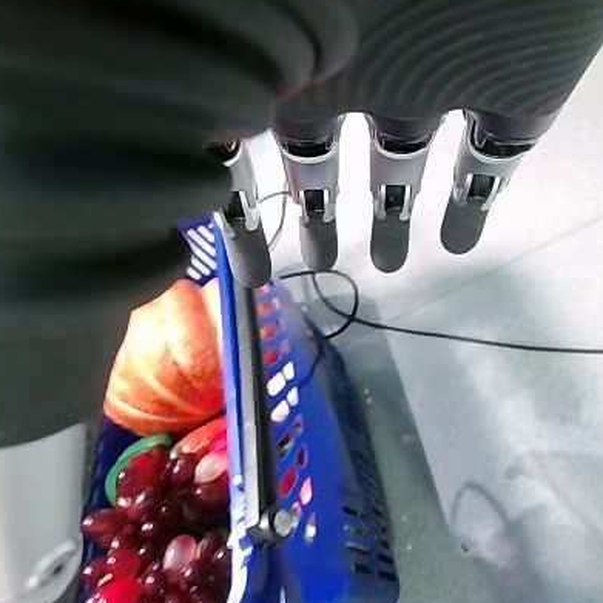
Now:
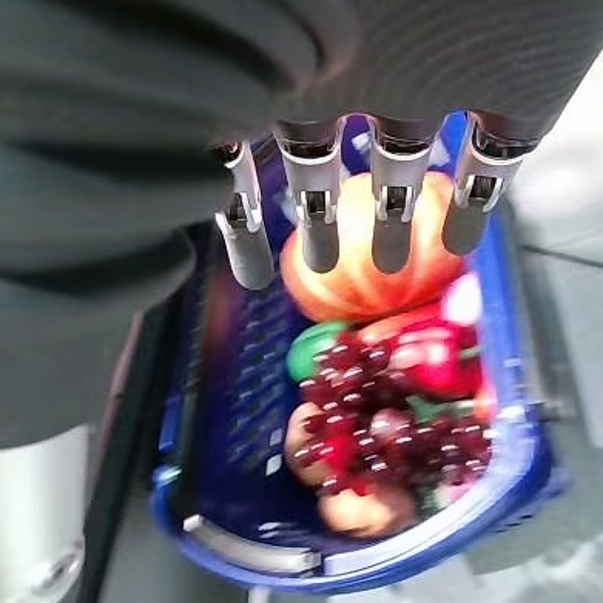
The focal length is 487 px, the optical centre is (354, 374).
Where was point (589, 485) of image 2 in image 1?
[447, 560]
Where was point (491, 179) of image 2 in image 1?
on the gripper
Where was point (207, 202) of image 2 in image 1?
on the gripper
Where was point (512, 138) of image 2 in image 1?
on the gripper
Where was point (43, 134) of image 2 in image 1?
on the gripper
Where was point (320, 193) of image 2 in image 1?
on the gripper
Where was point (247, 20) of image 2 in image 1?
on the gripper
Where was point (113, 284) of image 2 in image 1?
on the gripper
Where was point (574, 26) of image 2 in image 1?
on the gripper
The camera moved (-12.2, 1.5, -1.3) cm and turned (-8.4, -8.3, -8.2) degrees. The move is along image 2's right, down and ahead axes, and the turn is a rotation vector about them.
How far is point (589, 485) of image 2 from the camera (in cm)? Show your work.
In image 1: (447, 560)
Lens distortion: small
Without the rotation = (447, 560) rotated by (8.4, 8.3, 8.2) degrees = (494, 503)
Parallax in x = 494 - 589 = -95 px
Pixels from centre = 494 - 354 = 140 px
Depth = (focal length * move right - pixels from centre * move ahead) / parallax = (487 * (-12.2) - 140 * (-1.3)) / (-95) = (-5941.4 - (-182)) / (-95) = -5759.4 / (-95) = 60.6 cm
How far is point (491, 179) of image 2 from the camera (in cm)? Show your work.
In image 1: it moves with the camera, so can't triangulate
Depth by eye ~ 14.0 cm
